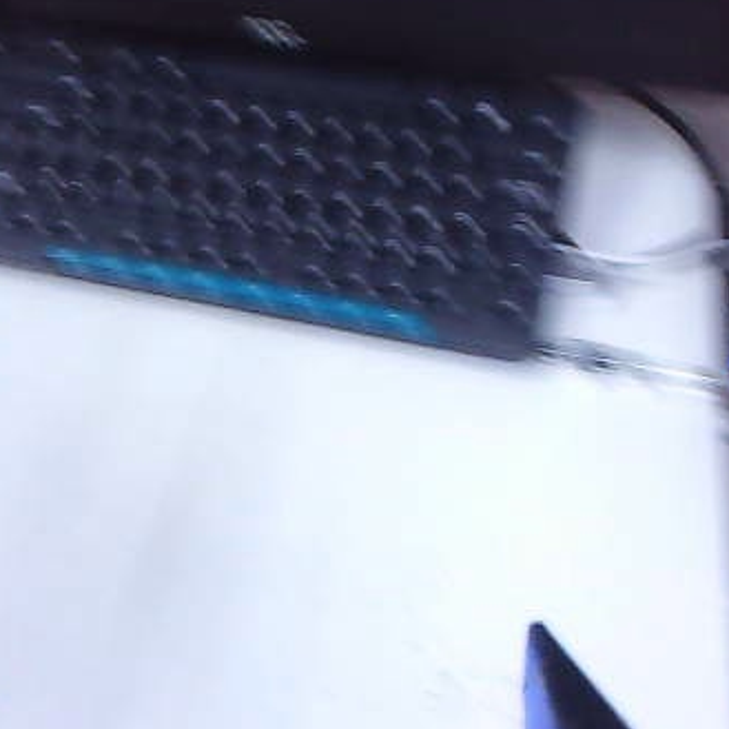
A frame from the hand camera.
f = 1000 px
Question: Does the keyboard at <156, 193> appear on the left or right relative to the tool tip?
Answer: left

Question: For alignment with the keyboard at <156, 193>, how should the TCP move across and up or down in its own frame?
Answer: left 8.7 cm and down 14.7 cm

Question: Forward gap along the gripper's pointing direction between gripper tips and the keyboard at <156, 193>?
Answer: 35.7 cm

